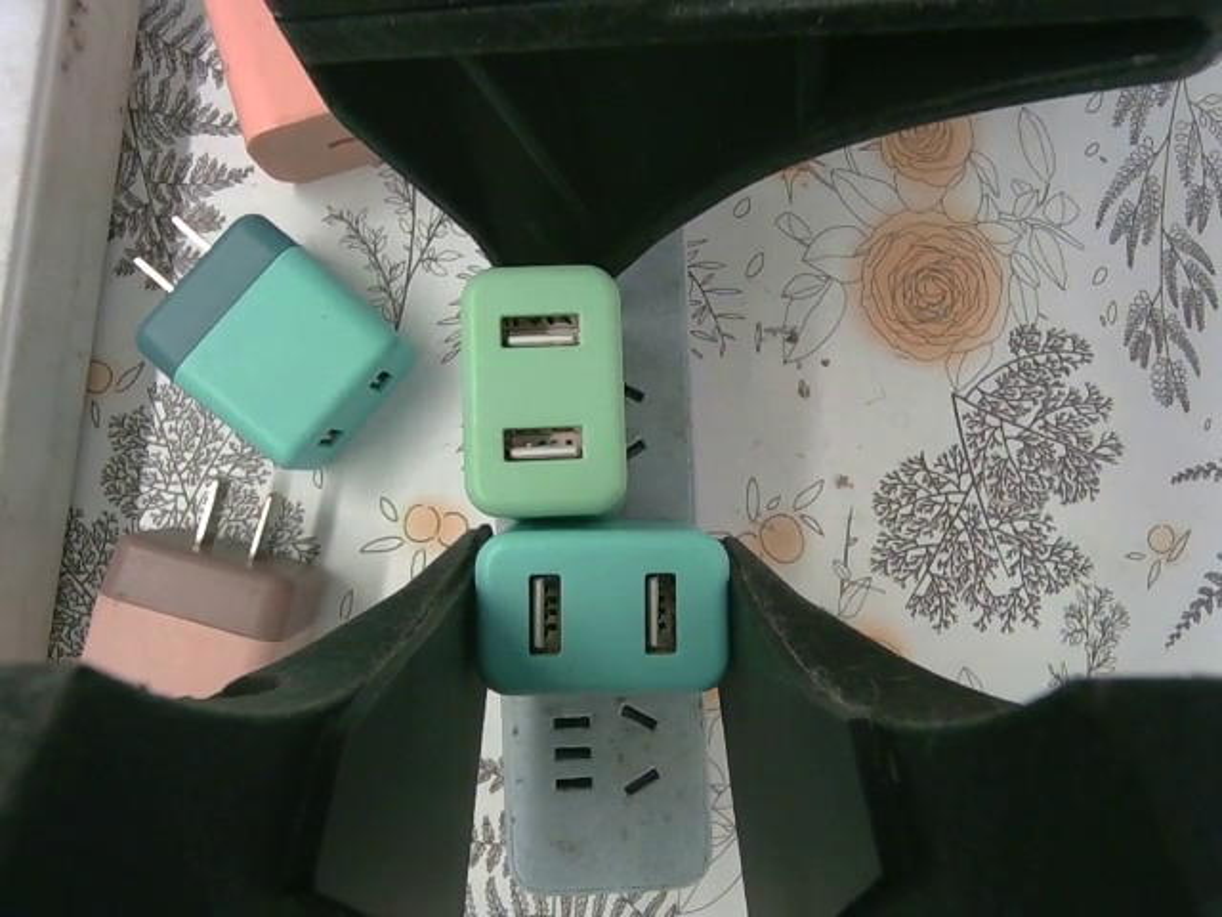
Edge to edge, the teal plug spans 2.7 cm.
Of the power strip and the teal plug, the camera is farther from the power strip.
Based on the photo, the length of the teal plug is estimated at 4.0 cm.
